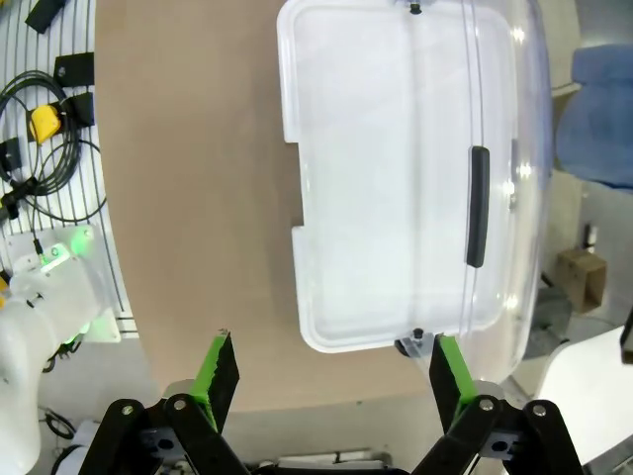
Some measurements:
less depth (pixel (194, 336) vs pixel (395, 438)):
pixel (194, 336)
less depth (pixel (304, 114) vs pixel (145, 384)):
pixel (304, 114)
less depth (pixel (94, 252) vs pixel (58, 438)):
pixel (94, 252)
